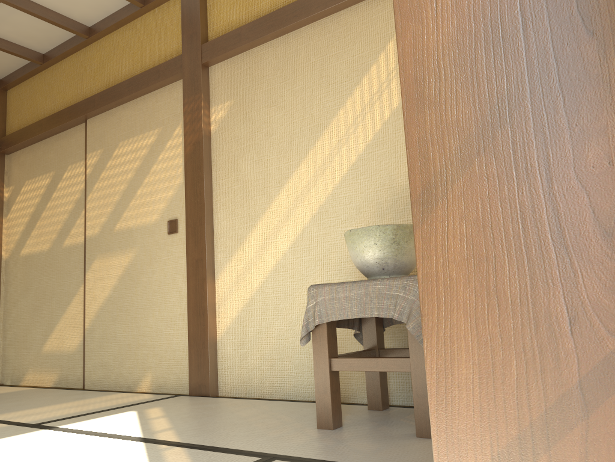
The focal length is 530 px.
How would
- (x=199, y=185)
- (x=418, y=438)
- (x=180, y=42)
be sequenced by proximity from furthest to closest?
(x=180, y=42) > (x=199, y=185) > (x=418, y=438)

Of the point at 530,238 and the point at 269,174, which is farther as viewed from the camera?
the point at 269,174

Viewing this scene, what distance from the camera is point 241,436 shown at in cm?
214

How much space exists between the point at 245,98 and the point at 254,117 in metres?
0.17

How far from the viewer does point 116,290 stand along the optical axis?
4.10m

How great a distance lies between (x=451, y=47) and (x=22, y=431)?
9.04 ft

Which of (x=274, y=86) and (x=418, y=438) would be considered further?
(x=274, y=86)

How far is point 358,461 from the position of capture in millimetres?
1681

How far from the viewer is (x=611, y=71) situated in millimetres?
389

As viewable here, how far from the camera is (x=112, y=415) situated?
283 centimetres

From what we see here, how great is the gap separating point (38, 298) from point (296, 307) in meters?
2.87

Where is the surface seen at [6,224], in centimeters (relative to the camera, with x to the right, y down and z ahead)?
(-295, -7, 523)

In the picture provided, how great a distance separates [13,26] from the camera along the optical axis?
176 inches

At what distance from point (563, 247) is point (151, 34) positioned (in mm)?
4294

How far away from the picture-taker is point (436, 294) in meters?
0.45

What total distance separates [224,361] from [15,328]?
105 inches

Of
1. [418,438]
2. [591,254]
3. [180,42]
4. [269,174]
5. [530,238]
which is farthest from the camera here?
[180,42]

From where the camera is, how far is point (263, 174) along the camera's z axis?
3359mm

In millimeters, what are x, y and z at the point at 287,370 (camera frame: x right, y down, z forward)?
(-117, 815, 3108)

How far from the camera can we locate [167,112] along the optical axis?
396cm

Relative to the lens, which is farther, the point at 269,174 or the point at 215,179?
the point at 215,179

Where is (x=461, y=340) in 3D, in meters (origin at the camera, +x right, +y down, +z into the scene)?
(0.13, 0.09, 0.43)

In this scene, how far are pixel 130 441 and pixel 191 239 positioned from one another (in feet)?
5.30
